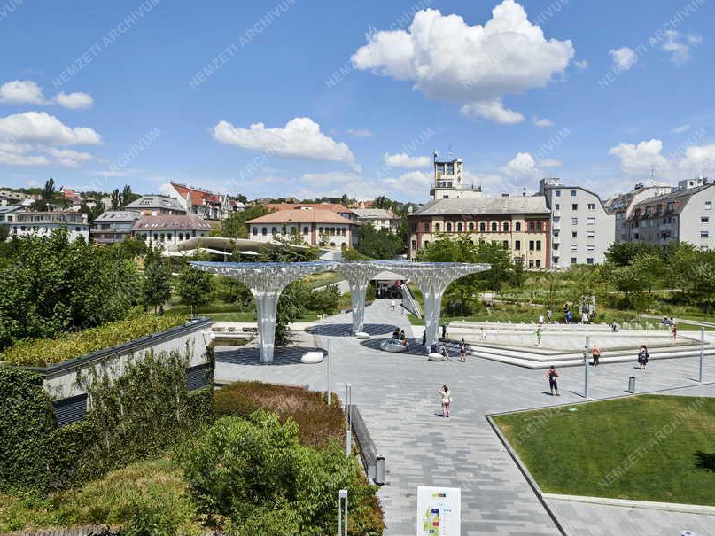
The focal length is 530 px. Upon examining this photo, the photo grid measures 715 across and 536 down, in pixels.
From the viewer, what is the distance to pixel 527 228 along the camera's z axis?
256 ft

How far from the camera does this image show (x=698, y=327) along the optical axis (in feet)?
135

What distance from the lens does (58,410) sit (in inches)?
576

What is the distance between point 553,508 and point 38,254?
19.5 m

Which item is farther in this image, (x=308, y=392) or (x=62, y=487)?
(x=308, y=392)

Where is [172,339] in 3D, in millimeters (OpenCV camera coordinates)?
(-6540, 2542, 18538)

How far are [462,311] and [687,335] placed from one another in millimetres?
17246

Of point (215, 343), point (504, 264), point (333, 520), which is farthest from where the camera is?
point (504, 264)

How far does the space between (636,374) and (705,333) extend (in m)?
15.0

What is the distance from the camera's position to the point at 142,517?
32.9 feet

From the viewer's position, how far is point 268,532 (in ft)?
27.6

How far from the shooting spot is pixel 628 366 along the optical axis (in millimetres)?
29672

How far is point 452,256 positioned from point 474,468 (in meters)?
33.2

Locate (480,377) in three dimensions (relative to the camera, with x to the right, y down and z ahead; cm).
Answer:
(628, 562, 2676)

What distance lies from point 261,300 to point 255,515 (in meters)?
19.3

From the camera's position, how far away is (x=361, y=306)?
127 ft

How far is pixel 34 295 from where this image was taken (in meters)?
19.7

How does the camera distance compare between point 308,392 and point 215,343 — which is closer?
point 308,392

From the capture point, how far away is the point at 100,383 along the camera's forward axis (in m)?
15.8

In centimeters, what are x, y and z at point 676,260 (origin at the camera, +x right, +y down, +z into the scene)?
(3176, -77, 5233)

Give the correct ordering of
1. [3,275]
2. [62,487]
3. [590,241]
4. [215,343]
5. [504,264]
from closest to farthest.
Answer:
[62,487]
[3,275]
[215,343]
[504,264]
[590,241]

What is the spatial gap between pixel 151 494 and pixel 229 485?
5.47 metres
